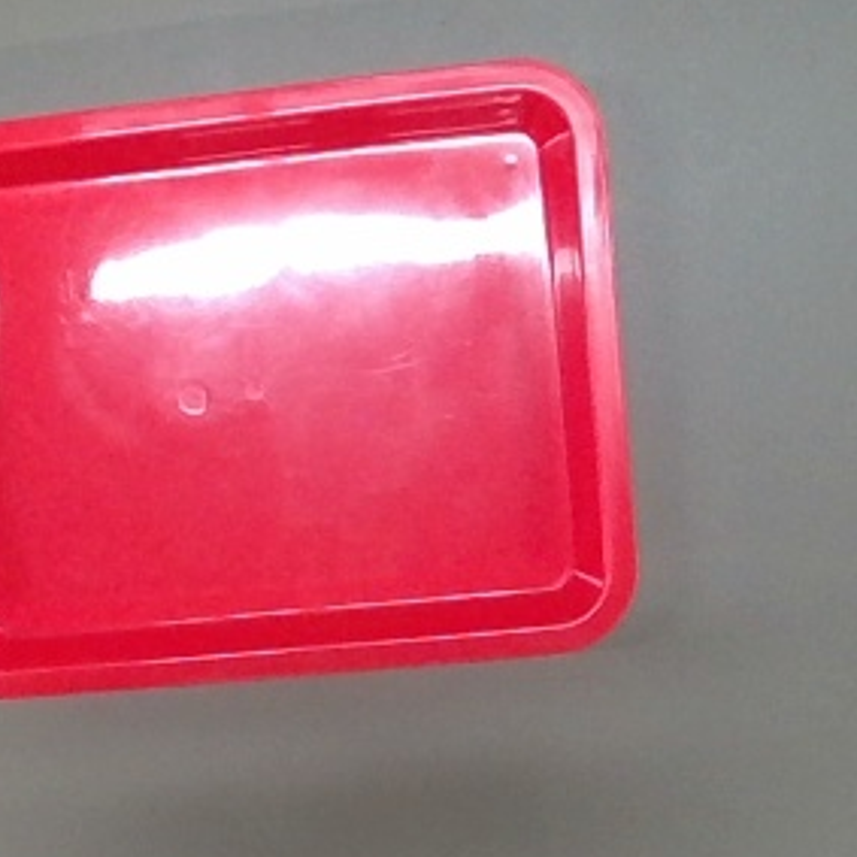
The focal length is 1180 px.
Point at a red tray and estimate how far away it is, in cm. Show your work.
Location: (246, 107)
Edge pixels: (229, 95), (287, 673)
Size in the image = √((287 − 229)² + (673 − 95)²) = 581 px
True size ≈ 26.2 cm
Depth = focal length × true size / size in the image = 1180 × 26.2 / 581 = 53.2 cm
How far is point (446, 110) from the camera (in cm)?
52.5
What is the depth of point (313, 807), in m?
0.58
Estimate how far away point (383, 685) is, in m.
0.57
